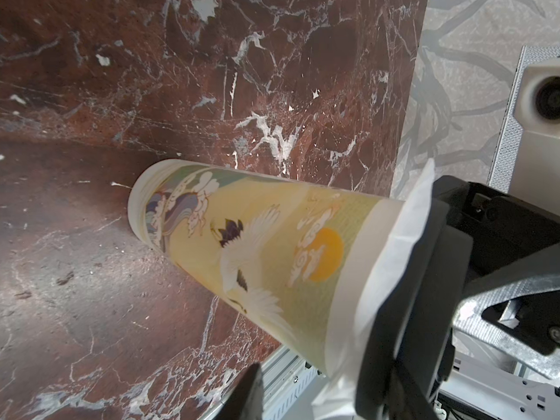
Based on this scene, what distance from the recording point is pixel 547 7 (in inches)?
20.60

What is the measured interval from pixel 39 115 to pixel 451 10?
2.601ft

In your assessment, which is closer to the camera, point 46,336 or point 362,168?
point 46,336

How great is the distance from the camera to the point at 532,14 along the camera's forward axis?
54.0 centimetres

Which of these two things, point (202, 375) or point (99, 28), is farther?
point (202, 375)

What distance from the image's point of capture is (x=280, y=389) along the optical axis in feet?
1.38

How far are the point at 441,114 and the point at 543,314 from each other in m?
0.66

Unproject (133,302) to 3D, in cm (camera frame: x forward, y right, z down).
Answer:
(21.5, -9.8, 6.0)

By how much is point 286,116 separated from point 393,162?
17.28 inches

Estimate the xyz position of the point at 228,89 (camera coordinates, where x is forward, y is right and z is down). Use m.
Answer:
(0.236, -0.038, -0.088)

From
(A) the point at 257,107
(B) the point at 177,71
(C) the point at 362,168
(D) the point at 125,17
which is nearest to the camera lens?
(D) the point at 125,17

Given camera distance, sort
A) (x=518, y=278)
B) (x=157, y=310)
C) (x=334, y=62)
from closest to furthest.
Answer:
1. (x=518, y=278)
2. (x=157, y=310)
3. (x=334, y=62)

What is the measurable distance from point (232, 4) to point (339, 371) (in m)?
0.24

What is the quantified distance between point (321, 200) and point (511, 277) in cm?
8.5

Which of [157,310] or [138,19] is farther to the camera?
[157,310]

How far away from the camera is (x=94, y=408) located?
21.0cm

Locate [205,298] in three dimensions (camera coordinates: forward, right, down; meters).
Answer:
(0.269, -0.063, 0.074)

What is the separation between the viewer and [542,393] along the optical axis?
344 mm

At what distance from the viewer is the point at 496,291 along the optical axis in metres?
0.11

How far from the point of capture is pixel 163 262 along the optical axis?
22.6cm

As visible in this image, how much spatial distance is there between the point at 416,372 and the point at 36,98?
19.2 centimetres

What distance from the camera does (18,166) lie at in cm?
15.3

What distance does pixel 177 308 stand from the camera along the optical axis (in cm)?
24.6
